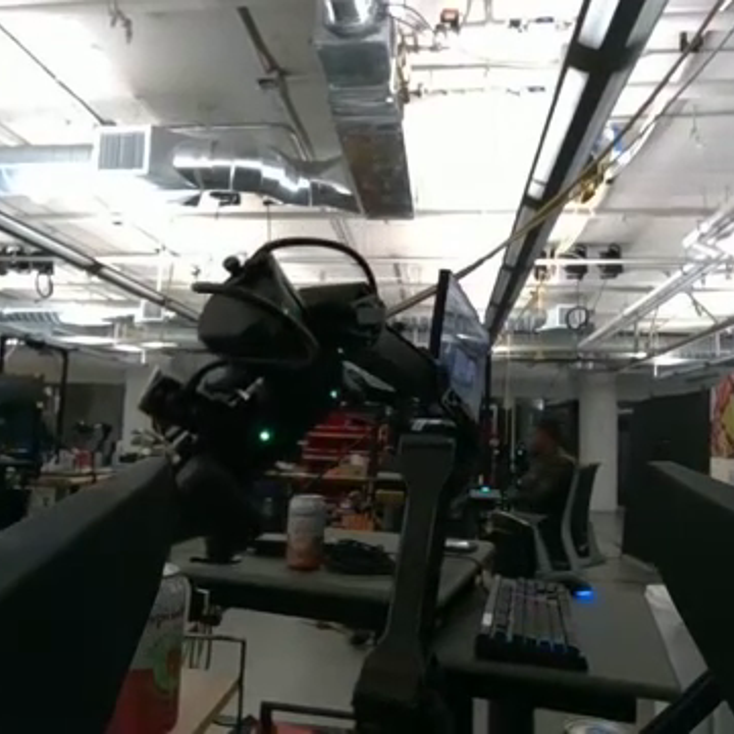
Prompt: In the wrist cam view, is the can seen at [147, 690] up or down from where the gripper points, and by how much in cm?
Response: 32 down

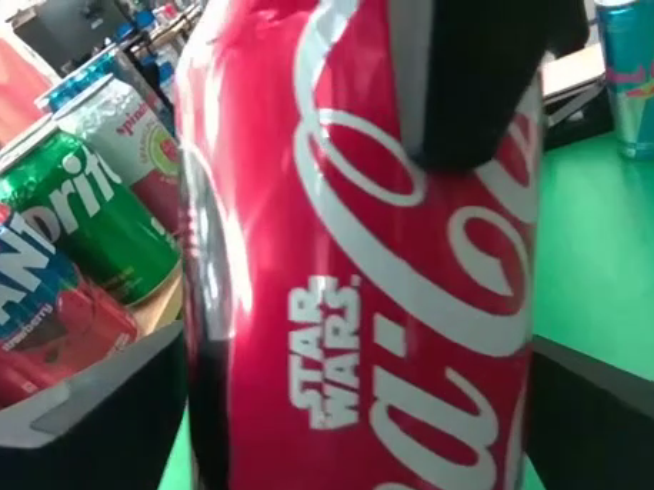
Prompt: In the wrist cam view, is the Coca-Cola can seen at [359, 255] up or down from where the gripper points, and by how much in cm?
Response: 3 up

